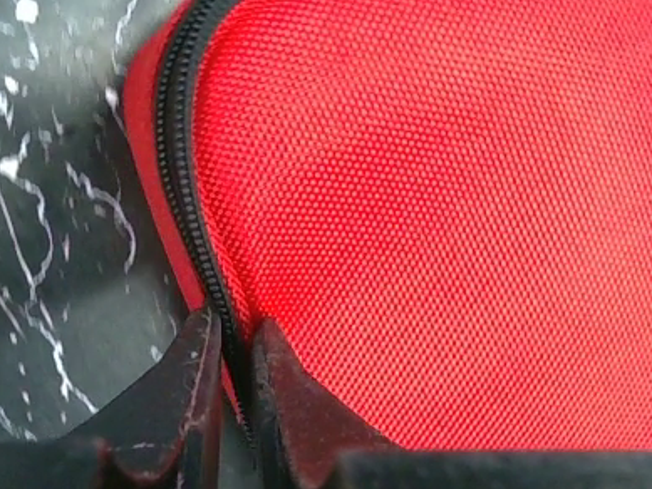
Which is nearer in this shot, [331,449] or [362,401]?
[331,449]

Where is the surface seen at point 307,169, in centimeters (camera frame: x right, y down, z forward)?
(-0.5, -1.7, 15.1)

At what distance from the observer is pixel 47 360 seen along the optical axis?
0.705ft

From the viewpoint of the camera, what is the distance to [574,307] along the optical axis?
179 millimetres

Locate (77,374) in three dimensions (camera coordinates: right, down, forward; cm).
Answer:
(-8.6, 4.5, 22.0)

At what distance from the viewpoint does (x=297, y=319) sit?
15.5 centimetres

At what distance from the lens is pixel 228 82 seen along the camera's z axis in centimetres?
14.3

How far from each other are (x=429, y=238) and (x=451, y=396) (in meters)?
0.041

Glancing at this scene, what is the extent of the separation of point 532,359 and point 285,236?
0.241 feet

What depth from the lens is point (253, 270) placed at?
0.492 feet

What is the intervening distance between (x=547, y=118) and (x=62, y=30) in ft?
0.473

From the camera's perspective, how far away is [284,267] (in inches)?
5.99

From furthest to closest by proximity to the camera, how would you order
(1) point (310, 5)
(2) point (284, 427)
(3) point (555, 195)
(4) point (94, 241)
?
(4) point (94, 241), (3) point (555, 195), (1) point (310, 5), (2) point (284, 427)

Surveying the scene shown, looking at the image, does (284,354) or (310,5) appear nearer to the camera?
(284,354)

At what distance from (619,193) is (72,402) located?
18.2cm

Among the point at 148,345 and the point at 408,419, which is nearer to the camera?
the point at 408,419

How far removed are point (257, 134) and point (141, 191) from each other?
84 millimetres

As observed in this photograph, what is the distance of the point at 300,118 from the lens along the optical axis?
0.491 feet

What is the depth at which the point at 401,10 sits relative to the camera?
155 millimetres

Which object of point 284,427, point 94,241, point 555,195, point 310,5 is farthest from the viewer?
point 94,241

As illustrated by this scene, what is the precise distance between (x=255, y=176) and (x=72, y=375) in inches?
4.65

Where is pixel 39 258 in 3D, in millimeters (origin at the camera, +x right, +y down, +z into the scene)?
(-95, 5, 208)

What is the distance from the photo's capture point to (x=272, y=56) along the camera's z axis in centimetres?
14.6
